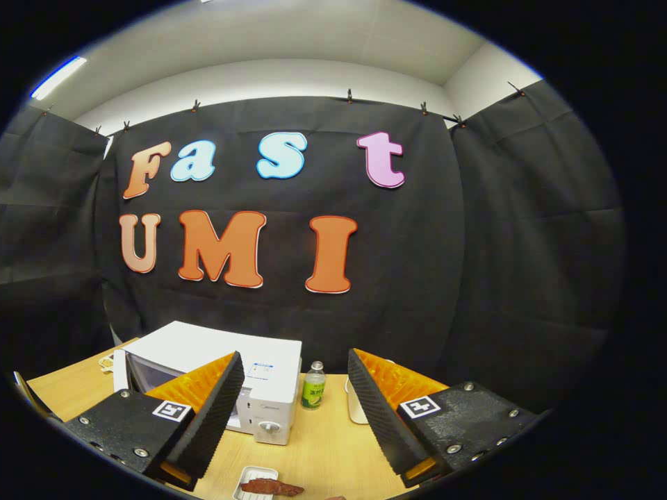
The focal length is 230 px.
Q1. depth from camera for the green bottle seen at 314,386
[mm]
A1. 486 mm or so.

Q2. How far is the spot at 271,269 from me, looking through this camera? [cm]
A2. About 75.7 cm from the camera.

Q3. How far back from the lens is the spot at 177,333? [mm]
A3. Maybe 489 mm.

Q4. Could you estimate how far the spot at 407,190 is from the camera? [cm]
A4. About 81.0 cm.

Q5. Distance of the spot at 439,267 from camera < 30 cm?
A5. no

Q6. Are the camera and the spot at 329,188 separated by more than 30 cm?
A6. yes

